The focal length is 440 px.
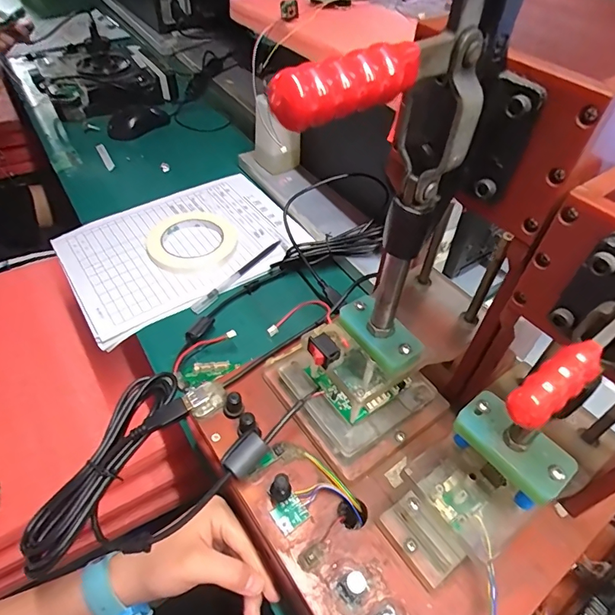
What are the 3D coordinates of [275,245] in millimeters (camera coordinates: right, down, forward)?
(-42, -81, 574)

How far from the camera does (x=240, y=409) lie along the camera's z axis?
335 millimetres

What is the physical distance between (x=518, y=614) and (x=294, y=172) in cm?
56.9

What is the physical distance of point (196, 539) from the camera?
32.3 centimetres

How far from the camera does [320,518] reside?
0.294 meters

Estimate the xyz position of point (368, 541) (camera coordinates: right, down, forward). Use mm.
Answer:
(40, 153, 287)

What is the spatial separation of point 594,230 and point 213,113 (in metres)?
0.774

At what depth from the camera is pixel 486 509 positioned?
0.875 feet

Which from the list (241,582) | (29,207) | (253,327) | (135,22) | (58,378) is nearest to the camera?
(241,582)

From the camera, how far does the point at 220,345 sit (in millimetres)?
466

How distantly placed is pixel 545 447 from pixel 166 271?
438 millimetres

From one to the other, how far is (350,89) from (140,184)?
669 mm

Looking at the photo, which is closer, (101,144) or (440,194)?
(440,194)

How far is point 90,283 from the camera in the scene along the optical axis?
1.702ft

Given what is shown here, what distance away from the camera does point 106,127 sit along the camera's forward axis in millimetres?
745

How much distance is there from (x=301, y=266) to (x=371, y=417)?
259 millimetres

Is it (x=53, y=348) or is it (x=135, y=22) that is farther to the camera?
(x=135, y=22)

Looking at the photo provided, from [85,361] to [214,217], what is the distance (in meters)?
0.272

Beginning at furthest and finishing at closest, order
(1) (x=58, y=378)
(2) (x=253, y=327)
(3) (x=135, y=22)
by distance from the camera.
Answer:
(3) (x=135, y=22) → (1) (x=58, y=378) → (2) (x=253, y=327)

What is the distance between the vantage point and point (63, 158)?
26.73 inches

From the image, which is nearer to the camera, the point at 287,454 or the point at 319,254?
the point at 287,454

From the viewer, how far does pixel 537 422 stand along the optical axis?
0.462 feet

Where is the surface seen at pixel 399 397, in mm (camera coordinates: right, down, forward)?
(70, 69, 335)
